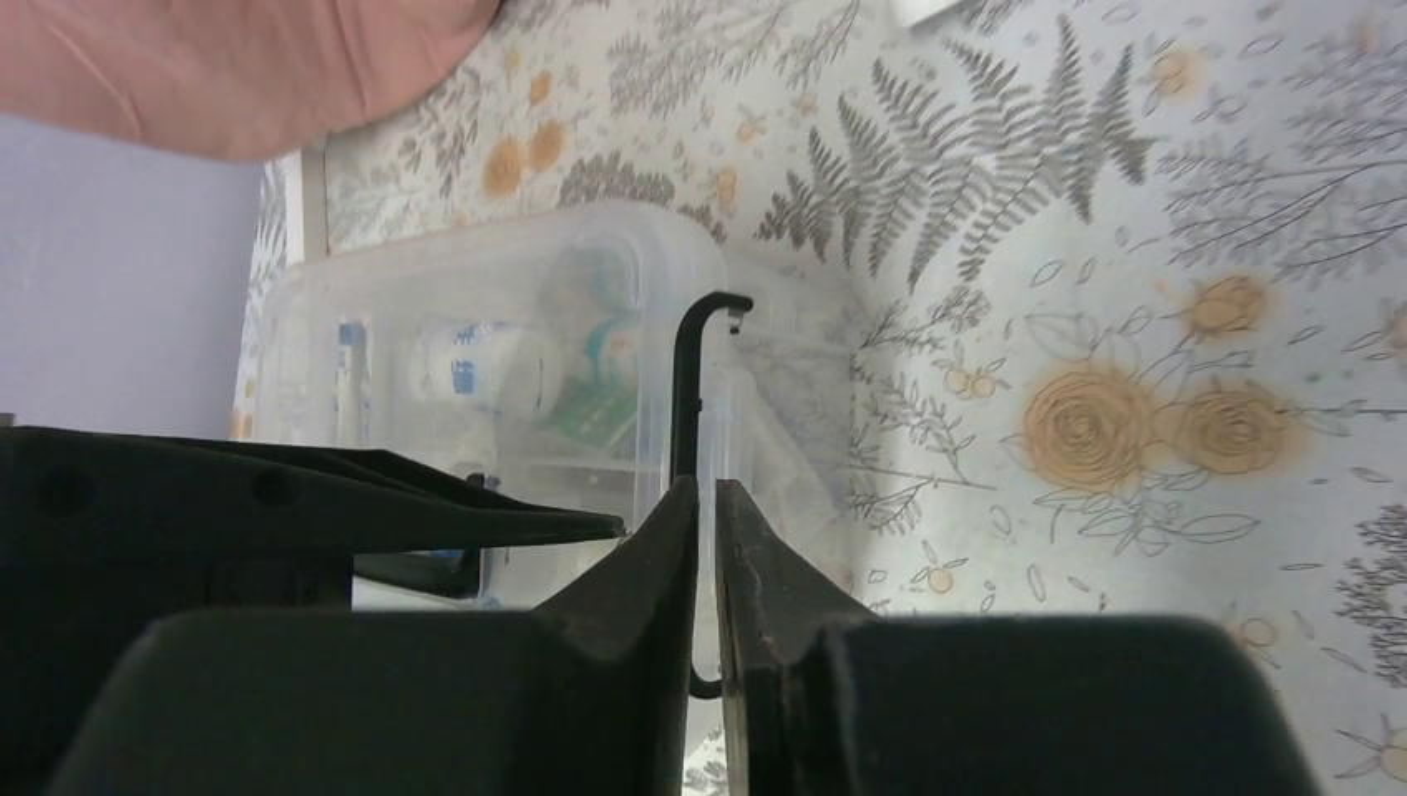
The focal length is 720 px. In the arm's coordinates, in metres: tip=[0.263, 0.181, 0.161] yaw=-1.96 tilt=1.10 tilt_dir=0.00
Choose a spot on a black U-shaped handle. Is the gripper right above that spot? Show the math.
Black U-shaped handle: at (686, 443)
Spot straight below the gripper: (957, 483)
Gap right in the picture ≈ -0.030 m
Gap up in the picture ≈ 0.013 m
Picture right, in the arm's axes = (cos(yaw), sin(yaw)) = (cos(-1.96), sin(-1.96)) = (-0.379, -0.925)
Picture up, in the arm's axes = (-sin(yaw), cos(yaw)) = (0.925, -0.379)
Move = gap right * picture right + gap up * picture up = -0.030 * (-0.379, -0.925) + 0.013 * (0.925, -0.379) = (0.023, 0.023) m
Goal = tip + move = (0.263, 0.181) + (0.023, 0.023) = (0.286, 0.204) m
Length of the move = sqrt(0.023^2 + 0.023^2) = 0.033 m
Lined up (within 0.02 m)? 0.033 >= 0.02, so no
